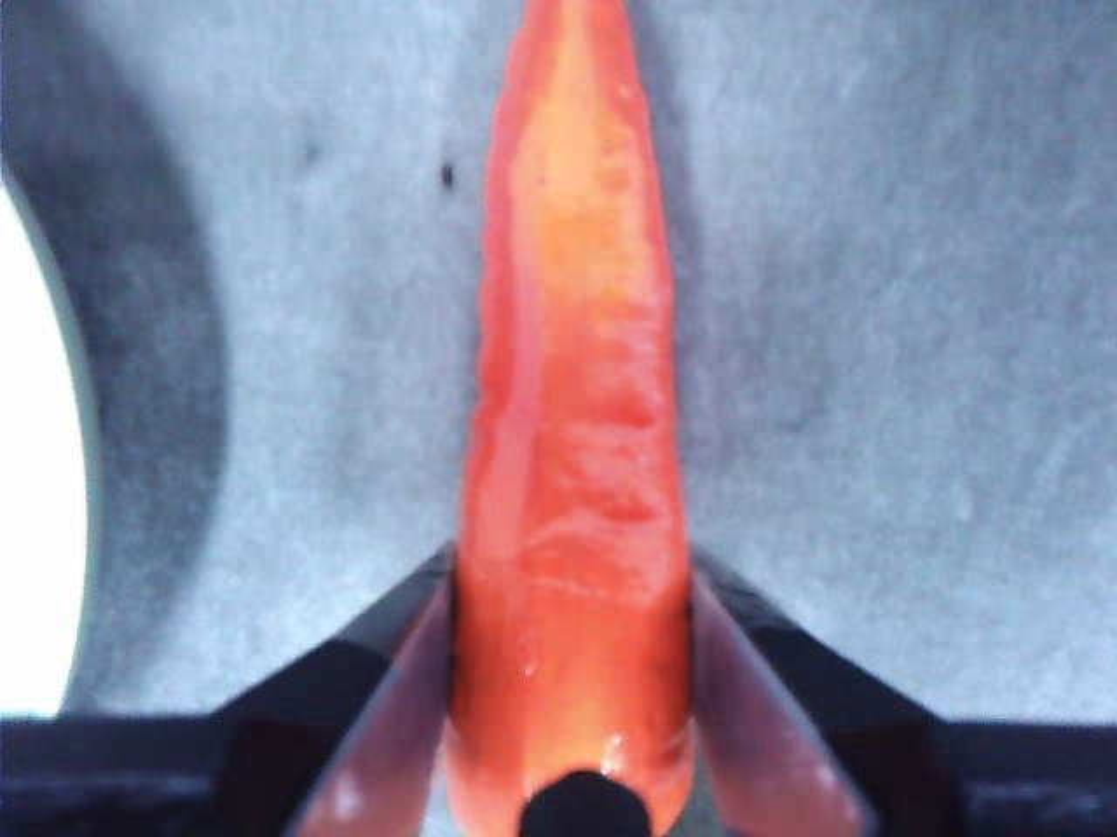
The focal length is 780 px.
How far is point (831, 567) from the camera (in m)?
0.140
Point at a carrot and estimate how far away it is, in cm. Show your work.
Position in the image: (568, 421)
Opposite edges: (473, 418), (674, 418)
Size in the image = 674 - 473 = 201 px
Actual size ≈ 2.9 cm
Depth = focal length * actual size / size in the image = 780 * 2.9 / 201 = 11.3 cm
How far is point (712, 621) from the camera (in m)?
0.107
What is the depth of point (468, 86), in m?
0.137
